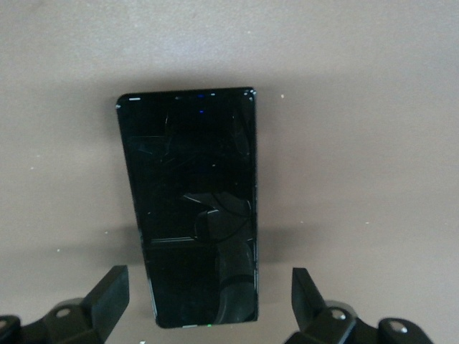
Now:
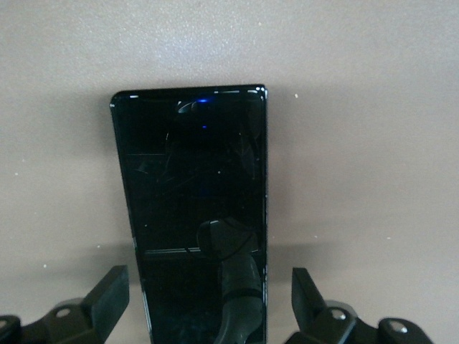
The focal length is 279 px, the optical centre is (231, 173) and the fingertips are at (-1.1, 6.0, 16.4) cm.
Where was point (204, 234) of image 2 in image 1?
[202, 223]
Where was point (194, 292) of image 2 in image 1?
[193, 271]
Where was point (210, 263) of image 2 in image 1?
[207, 250]
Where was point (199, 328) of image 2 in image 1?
[198, 304]
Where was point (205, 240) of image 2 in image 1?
[202, 229]
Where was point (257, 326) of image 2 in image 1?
[252, 310]
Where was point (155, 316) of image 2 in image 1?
[158, 294]
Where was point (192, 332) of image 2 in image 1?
[191, 307]
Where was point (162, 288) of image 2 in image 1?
[164, 268]
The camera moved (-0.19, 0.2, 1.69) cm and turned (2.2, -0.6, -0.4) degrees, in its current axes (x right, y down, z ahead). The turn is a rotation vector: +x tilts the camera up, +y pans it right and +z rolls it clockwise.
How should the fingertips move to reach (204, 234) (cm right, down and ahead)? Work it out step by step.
Match in image 1: (202, 223)
Lens distortion: small
Without the rotation = (202, 223) rotated by (-2.2, 0.6, 0.4) degrees = (204, 234)
Shift in x = 204 - 204 = 0 px, too small to triangulate
Depth by eye ≈ 14.5 cm
Right of the camera = (x - centre x) × depth / focal length = (204 - 231) × 14.5 / 279 = -1.4 cm
Down from the camera = (y - centre y) × depth / focal length = (234 - 173) × 14.5 / 279 = 3.2 cm
Offset = (right, down, depth) - fingertips = (-1.4, 3.2, 14.5) - (-1.1, 6.0, 16.4) = (-0.3, -2.8, -1.9) cm
If I closed now, would that point be between the fingertips? no
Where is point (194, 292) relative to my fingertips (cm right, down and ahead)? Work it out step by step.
Match in image 1: (193, 271)
Lens distortion: small
Without the rotation = (193, 271) rotated by (-2.2, 0.6, 0.4) degrees = (195, 283)
Shift in y = 283 - 292 = -9 px, too small to triangulate
Depth by eye ≈ 15.5 cm
Right of the camera = (x - centre x) × depth / focal length = (194 - 231) × 15.5 / 279 = -2.1 cm
Down from the camera = (y - centre y) × depth / focal length = (292 - 173) × 15.5 / 279 = 6.6 cm
Offset = (right, down, depth) - fingertips = (-2.1, 6.6, 15.5) - (-1.1, 6.0, 16.4) = (-1.0, 0.6, -0.9) cm
If I closed now, would that point be between the fingertips? yes
